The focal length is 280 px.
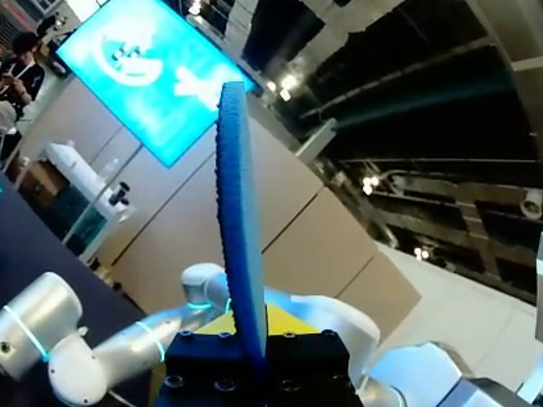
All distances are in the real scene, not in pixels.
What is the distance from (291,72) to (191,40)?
18.831 ft

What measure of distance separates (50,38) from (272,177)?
6422mm

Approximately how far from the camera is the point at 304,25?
4.813 meters

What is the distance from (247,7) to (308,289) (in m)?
5.991

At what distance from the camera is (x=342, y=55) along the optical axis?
16.799 ft

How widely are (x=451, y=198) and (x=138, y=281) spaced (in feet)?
19.942

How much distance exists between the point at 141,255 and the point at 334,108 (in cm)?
589.8

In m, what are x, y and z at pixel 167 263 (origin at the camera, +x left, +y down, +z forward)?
(0.817, 0.477, 2.058)

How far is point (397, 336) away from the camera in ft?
7.588

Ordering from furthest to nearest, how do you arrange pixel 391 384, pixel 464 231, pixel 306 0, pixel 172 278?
pixel 464 231 > pixel 306 0 > pixel 172 278 > pixel 391 384

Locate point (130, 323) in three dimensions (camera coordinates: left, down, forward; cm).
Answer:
(47.3, 41.3, 79.6)

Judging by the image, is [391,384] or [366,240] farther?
[366,240]

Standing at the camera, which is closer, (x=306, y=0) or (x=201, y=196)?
(x=201, y=196)

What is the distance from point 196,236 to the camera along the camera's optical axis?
81.84 inches

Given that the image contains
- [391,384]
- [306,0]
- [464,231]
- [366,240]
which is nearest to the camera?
[391,384]

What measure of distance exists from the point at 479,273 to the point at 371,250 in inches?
230.31

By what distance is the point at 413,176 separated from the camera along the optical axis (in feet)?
19.361

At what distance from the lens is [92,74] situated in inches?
45.45

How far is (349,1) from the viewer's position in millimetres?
3617

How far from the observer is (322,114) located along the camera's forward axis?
694.9 cm

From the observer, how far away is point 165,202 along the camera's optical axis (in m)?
2.037

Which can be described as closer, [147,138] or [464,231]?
[147,138]

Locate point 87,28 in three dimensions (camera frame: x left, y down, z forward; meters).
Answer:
(1.027, -0.990, 1.074)
